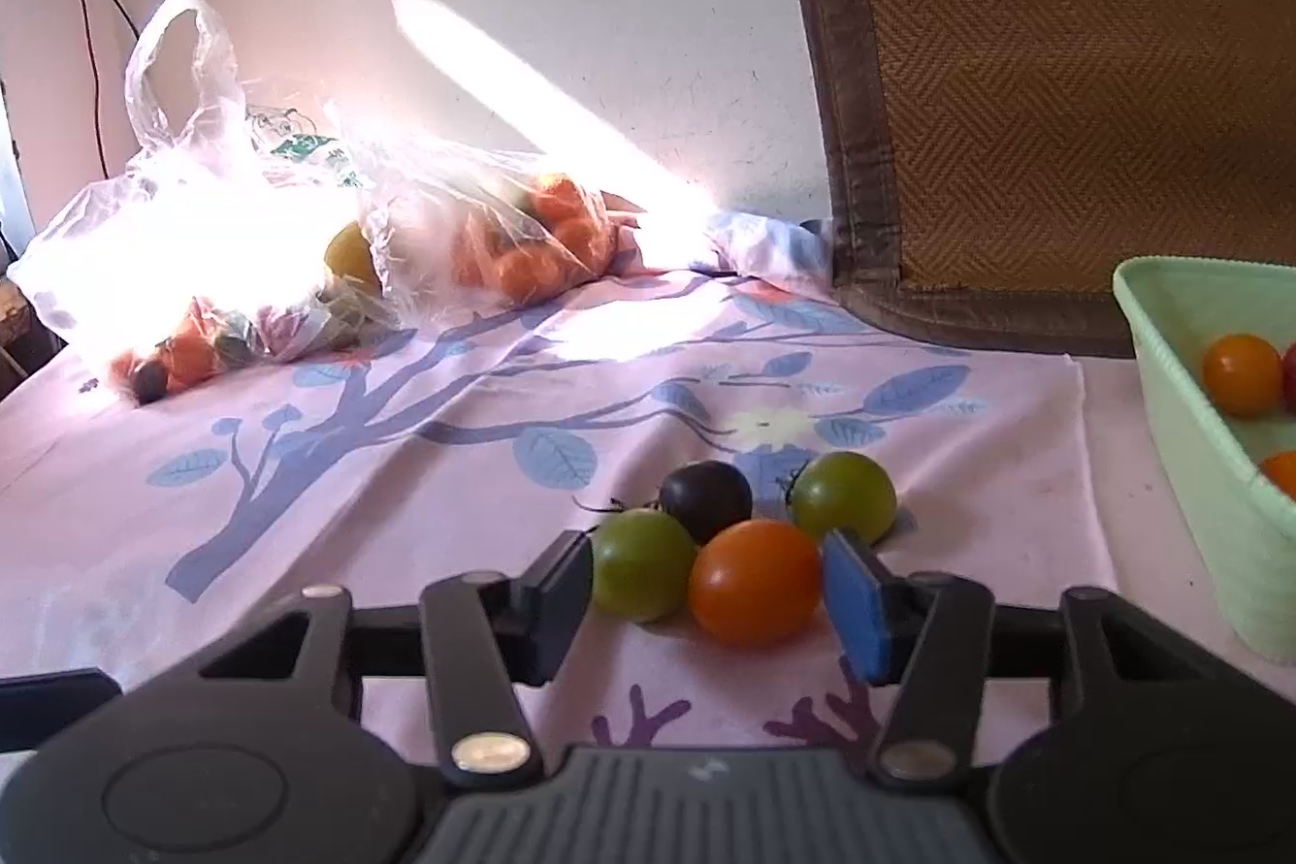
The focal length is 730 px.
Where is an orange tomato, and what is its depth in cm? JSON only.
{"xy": [755, 587], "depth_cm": 16.0}
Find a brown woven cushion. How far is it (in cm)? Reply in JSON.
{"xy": [1116, 10], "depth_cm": 28.1}
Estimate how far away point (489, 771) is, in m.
0.055
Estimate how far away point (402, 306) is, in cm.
34.5
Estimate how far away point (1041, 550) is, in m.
0.181
